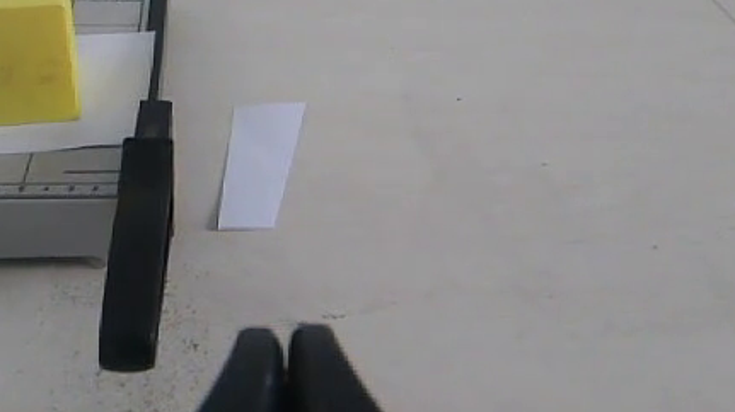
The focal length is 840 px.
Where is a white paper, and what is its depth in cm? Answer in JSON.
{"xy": [265, 128], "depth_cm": 46.1}
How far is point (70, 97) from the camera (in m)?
0.385
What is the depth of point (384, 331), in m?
0.350
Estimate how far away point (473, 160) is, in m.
0.447
